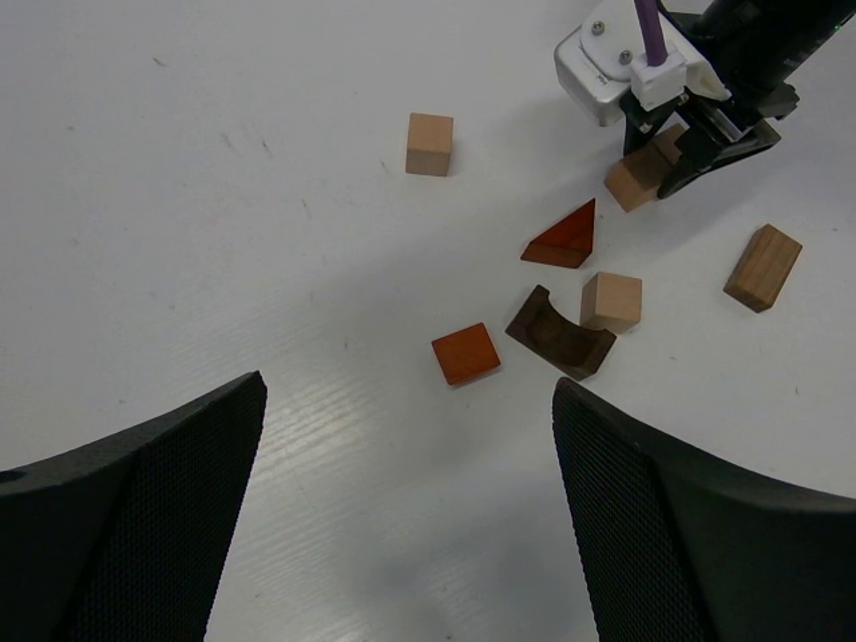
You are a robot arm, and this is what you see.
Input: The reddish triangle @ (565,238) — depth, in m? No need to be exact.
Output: Looks like 0.34 metres.
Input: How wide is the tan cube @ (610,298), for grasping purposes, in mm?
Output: I'd put it at 38 millimetres.
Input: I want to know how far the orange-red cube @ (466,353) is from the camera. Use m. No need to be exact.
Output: 0.33 metres.
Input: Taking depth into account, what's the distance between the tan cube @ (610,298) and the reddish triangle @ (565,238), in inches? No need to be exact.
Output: Somewhere around 2 inches.
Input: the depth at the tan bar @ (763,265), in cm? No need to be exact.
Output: Roughly 37 centimetres from the viewpoint.
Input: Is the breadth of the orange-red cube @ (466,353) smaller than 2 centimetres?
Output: no
